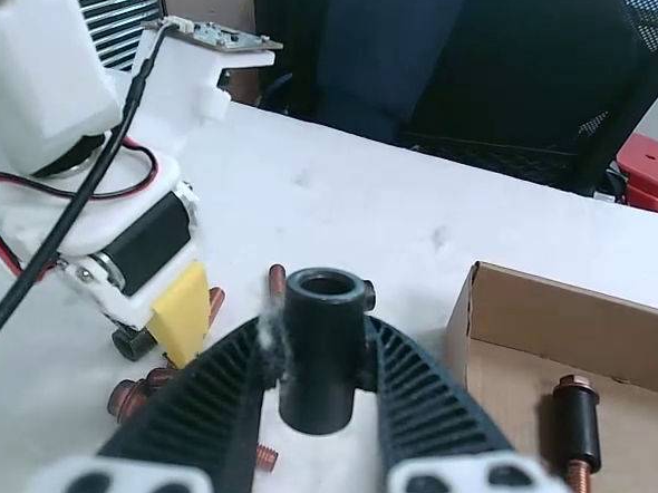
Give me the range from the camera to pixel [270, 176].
Maybe 403 mm.

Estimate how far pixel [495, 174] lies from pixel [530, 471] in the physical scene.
They're about 410 mm apart.

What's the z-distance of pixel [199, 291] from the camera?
Pixel [199, 291] sits about 203 mm away.

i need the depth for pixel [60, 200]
Maybe 155 mm.

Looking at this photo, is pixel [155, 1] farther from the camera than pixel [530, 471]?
yes

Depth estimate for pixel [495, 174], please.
It's about 455 mm away.

